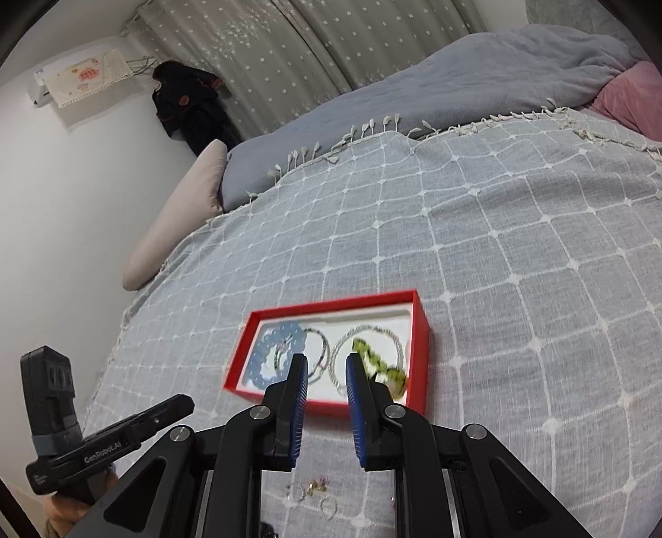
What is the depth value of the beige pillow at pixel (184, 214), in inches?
From the look of it, the beige pillow at pixel (184, 214) is 31.4 inches from the camera.
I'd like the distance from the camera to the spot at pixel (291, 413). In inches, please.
From the lens, the spot at pixel (291, 413) is about 3.0 inches away.
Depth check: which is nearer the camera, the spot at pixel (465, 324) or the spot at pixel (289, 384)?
Of the spot at pixel (465, 324) and the spot at pixel (289, 384), nearest the camera position is the spot at pixel (289, 384).
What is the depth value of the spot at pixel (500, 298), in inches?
Measured from the camera, the spot at pixel (500, 298) is 8.2 inches away.
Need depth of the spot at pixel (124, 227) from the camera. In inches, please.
In camera coordinates, the spot at pixel (124, 227) has a depth of 53.0 inches.
